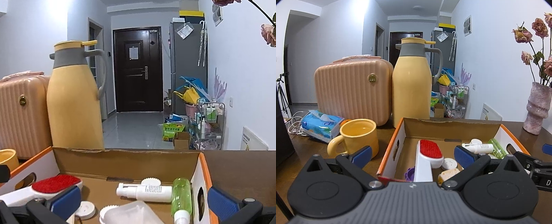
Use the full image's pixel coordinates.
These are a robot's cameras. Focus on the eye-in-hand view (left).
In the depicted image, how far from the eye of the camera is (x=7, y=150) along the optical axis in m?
0.383

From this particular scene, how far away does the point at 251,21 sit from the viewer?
108.8 cm

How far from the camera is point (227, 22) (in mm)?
1615

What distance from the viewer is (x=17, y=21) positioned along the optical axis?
101.78 inches

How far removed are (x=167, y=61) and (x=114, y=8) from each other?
1.860m

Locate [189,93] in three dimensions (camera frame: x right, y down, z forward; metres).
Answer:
(0.683, -0.263, 2.540)

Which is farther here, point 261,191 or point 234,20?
point 234,20

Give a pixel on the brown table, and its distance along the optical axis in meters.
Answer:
(261,174), 0.365 meters

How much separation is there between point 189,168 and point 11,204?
0.310 meters

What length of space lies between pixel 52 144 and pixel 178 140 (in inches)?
68.14

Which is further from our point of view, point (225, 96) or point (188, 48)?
point (188, 48)

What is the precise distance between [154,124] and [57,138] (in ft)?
10.877

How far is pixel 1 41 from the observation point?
2696 mm

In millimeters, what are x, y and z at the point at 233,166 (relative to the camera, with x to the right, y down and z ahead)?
(234, 127, 418)

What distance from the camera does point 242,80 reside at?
1.377 m

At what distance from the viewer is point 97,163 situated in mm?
392

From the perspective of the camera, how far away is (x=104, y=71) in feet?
1.509
